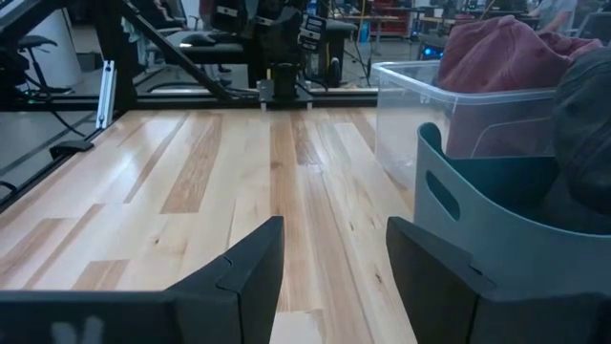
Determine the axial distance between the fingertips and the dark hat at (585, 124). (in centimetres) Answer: About 17.9 centimetres, forward only.
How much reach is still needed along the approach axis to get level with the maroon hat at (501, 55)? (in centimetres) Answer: Approx. 28.9 centimetres.
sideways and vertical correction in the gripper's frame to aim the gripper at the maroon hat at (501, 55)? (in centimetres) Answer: The gripper should go 21.6 centimetres right and 5.9 centimetres up.
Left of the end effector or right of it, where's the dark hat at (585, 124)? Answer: Right, no doubt.
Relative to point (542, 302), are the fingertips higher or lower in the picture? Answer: In the picture, the fingertips appear higher than point (542, 302).
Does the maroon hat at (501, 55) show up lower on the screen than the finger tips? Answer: No.
